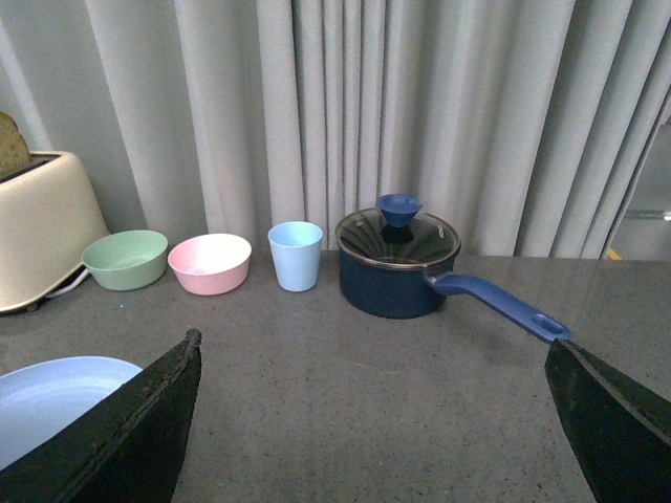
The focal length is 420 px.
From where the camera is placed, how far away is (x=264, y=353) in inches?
19.56

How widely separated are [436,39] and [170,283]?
520mm

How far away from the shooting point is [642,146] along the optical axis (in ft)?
1.93

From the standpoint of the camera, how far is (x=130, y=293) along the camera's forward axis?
0.60 meters

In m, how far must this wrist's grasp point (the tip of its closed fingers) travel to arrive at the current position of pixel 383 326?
0.45

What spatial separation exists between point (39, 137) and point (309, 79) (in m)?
0.42

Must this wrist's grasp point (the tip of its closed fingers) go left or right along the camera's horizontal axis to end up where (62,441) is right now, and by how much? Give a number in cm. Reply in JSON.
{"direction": "left", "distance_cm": 5.1}

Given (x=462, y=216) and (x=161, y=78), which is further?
(x=462, y=216)

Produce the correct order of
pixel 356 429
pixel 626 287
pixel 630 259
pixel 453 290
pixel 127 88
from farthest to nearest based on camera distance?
pixel 630 259 > pixel 626 287 > pixel 127 88 > pixel 453 290 > pixel 356 429

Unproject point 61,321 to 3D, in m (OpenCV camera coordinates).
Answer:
(-0.367, 0.086, 0.552)

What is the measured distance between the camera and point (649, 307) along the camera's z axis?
588 mm

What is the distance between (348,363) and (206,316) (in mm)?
208

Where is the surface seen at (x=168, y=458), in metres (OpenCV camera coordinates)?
(-0.034, 0.041, 0.083)

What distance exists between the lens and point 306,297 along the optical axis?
0.60 meters

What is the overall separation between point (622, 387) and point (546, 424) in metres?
0.39

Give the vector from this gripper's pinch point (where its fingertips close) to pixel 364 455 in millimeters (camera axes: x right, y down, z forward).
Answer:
(18, 157, 274)

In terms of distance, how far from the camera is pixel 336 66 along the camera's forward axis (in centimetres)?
56.2

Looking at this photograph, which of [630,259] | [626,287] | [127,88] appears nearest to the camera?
[127,88]

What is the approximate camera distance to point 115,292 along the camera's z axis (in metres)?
0.61

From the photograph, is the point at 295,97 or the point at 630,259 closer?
the point at 295,97

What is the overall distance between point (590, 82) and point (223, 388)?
59.6cm

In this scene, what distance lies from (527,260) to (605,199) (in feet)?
0.49

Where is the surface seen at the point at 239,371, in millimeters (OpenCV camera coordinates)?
(-109, 130, 470)

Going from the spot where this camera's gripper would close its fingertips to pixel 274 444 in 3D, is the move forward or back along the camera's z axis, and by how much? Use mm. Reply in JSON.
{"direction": "forward", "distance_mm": 284}

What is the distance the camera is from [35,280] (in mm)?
558

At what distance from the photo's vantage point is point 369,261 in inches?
20.21

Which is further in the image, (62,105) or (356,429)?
(62,105)
